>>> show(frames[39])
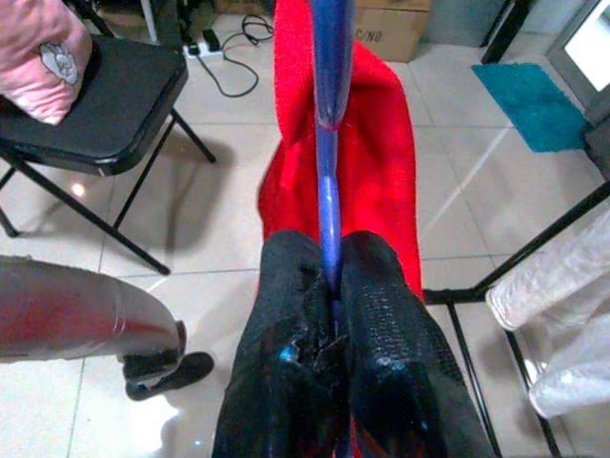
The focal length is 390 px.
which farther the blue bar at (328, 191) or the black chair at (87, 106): the black chair
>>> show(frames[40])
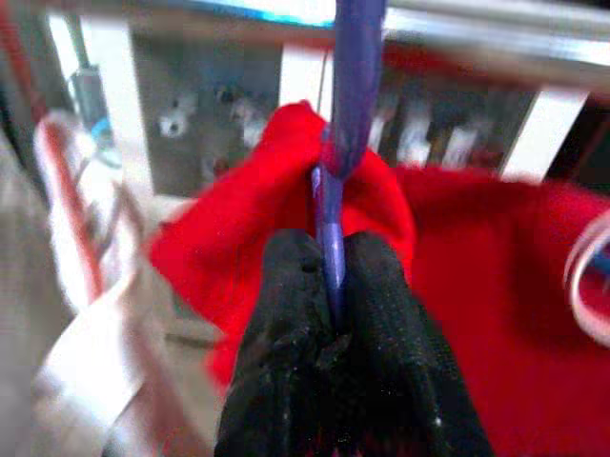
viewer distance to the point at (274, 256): 80 millimetres
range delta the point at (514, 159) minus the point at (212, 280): 513 millimetres
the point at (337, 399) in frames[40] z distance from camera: 63 millimetres
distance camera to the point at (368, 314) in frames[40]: 66 millimetres
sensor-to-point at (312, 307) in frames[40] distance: 66 millimetres
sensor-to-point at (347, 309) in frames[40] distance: 72 millimetres
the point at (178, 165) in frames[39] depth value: 1227 millimetres
